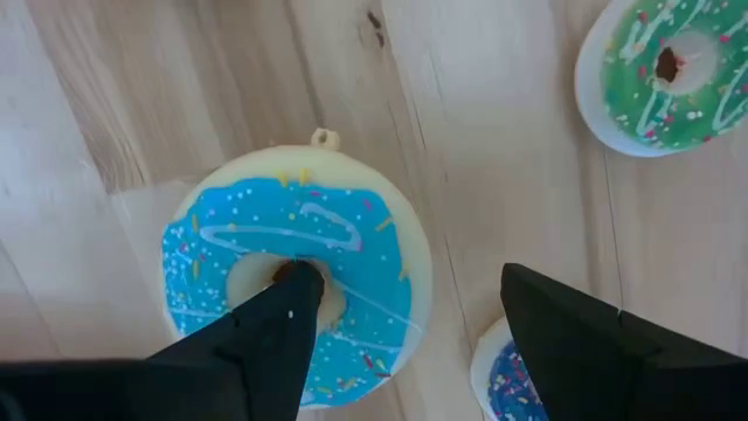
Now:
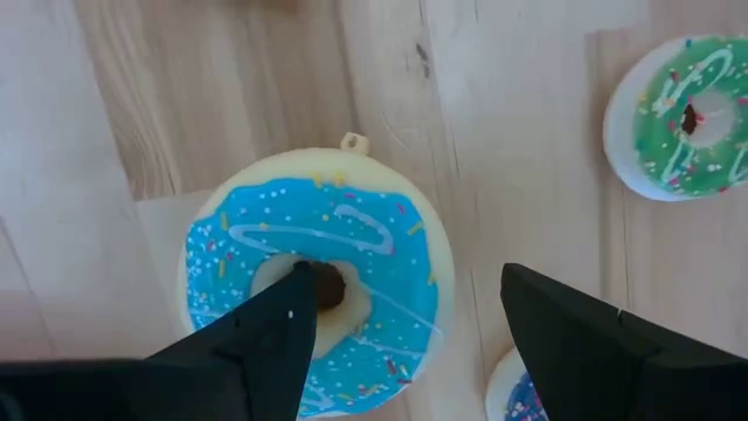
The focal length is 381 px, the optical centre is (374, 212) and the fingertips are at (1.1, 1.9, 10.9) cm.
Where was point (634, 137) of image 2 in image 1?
[602, 89]
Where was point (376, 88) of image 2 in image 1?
[333, 66]
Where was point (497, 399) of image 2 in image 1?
[481, 374]
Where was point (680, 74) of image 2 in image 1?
[649, 14]
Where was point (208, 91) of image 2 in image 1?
[166, 83]
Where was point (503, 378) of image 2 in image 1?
[485, 352]
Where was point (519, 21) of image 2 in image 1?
out of view
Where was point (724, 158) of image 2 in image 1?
[705, 104]
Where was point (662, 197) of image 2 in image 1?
[642, 152]
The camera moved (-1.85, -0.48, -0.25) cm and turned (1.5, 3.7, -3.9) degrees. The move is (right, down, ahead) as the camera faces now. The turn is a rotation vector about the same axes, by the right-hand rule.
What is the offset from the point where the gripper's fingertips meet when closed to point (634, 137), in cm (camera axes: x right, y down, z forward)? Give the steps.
In image 1: (602, 89)
Lens distortion: small
Corrected for the turn = (602, 89) rotated by (-1.5, -3.7, 3.9) degrees = (575, 118)
Parallax in x = 575 - 634 = -59 px
Pixels from centre = 575 - 374 = 201 px
Depth = (focal length * move right - pixels from centre * move ahead) / parallax = (381 * (-1.85) - 201 * (-0.25)) / (-59) = (-704.85 - (-50.25)) / (-59) = -654.6 / (-59) = 11.1 cm
Right of the camera = (x - centre x) * depth / focal length = (634 - 374) * 11.1 / 381 = 7.6 cm
Down from the camera = (y - centre y) * depth / focal length = (137 - 212) * 11.1 / 381 = -2.2 cm
Offset = (right, down, depth) - fingertips = (7.6, -2.2, 11.1) - (1.1, 1.9, 10.9) = (6.5, -4.1, 0.2) cm
Between the fingers? no
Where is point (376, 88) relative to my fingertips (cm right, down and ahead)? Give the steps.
In image 1: (333, 66)
Lens distortion: small
Corrected for the turn = (333, 66) rotated by (-1.5, -3.7, 3.9) degrees = (318, 73)
Parallax in x = 318 - 376 = -58 px
Pixels from centre = 318 - 374 = -56 px
Depth = (focal length * move right - pixels from centre * move ahead) / parallax = (381 * (-1.85) - (-56) * (-0.25)) / (-58) = (-704.85 - 14) / (-58) = -718.85 / (-58) = 12.4 cm
Right of the camera = (x - centre x) * depth / focal length = (376 - 374) * 12.4 / 381 = 0.1 cm
Down from the camera = (y - centre y) * depth / focal length = (88 - 212) * 12.4 / 381 = -4.0 cm
Offset = (right, down, depth) - fingertips = (0.1, -4.0, 12.4) - (1.1, 1.9, 10.9) = (-1.0, -5.9, 1.5) cm
Between the fingers? no
